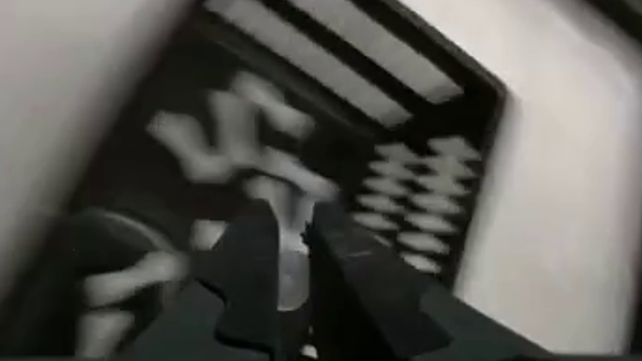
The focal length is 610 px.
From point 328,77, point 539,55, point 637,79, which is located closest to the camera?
point 328,77

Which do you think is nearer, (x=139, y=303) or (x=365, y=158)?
(x=139, y=303)

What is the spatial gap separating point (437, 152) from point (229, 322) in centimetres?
16.2

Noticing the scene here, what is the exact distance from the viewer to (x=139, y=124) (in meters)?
0.191

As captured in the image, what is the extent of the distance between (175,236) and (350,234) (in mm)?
111

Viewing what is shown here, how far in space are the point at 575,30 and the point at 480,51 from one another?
68mm

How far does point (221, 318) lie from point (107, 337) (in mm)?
128

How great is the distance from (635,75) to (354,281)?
30.8cm

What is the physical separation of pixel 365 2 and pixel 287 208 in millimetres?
74

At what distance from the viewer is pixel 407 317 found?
70mm

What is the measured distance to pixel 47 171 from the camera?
0.179 metres

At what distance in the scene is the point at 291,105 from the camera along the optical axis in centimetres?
22.0

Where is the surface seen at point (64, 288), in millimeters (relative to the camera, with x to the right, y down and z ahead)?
(-75, 32, 174)

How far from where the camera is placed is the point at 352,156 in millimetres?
231

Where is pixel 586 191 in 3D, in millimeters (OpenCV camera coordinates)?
(123, 5, 301)

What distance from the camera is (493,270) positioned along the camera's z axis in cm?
26.6

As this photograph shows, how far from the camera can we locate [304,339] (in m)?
0.206

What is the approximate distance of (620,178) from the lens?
1.033 ft

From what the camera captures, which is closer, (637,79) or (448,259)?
(448,259)

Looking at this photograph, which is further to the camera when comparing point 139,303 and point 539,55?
point 539,55

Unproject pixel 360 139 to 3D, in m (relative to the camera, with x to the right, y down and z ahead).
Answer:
(0.014, -0.016, 0.234)

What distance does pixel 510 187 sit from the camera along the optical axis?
277mm

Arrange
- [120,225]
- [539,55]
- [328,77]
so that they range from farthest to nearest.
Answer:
[539,55] → [328,77] → [120,225]
